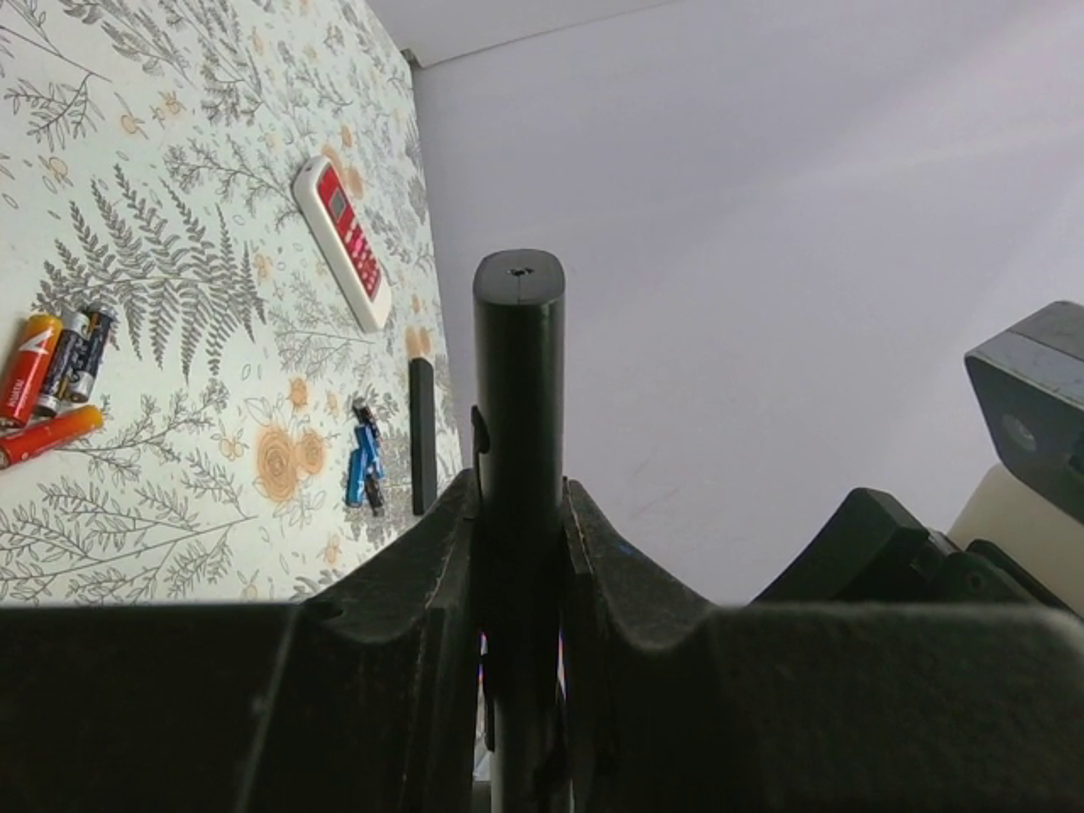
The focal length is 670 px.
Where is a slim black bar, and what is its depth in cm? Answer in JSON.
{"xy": [517, 283], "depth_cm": 9.2}
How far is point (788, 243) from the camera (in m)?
0.746
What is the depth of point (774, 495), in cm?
73.5
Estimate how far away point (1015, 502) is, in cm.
17.1
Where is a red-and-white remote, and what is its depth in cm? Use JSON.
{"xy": [322, 199], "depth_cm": 46.1}
